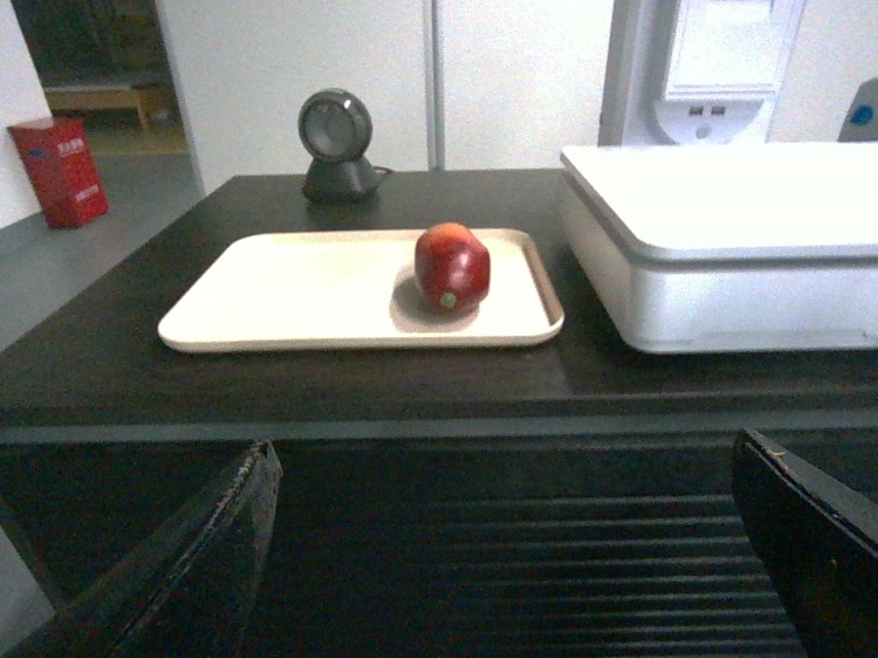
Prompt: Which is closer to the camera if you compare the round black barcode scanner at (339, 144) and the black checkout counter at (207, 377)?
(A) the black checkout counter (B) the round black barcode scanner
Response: (A)

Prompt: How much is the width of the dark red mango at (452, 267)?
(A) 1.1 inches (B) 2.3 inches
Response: (B)

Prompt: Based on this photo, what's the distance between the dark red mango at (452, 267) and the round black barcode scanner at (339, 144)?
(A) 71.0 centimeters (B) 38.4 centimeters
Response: (B)

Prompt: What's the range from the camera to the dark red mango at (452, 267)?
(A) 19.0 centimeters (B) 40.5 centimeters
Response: (B)

